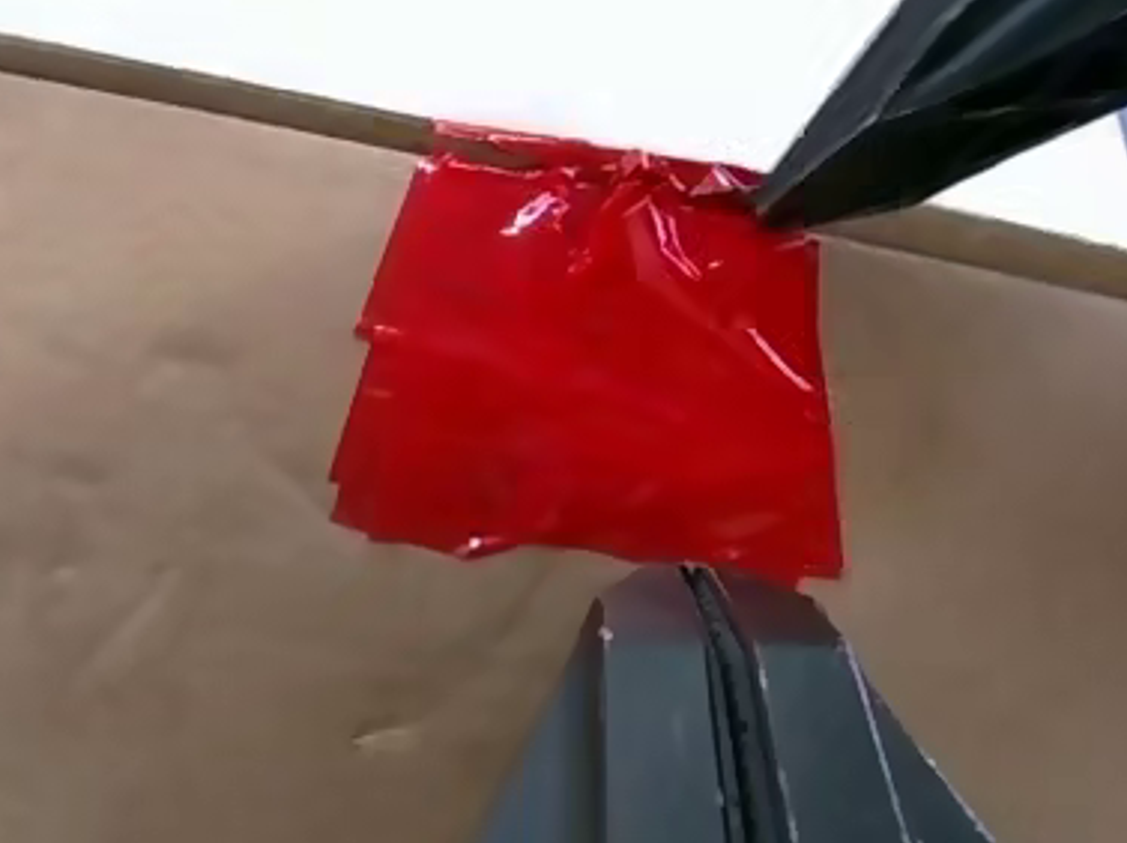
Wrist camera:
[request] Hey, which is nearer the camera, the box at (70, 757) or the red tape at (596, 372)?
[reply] box
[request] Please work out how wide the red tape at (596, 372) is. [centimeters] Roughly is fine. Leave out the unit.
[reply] 5
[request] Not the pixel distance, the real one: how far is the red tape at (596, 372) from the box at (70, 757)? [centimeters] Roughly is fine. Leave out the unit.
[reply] 6
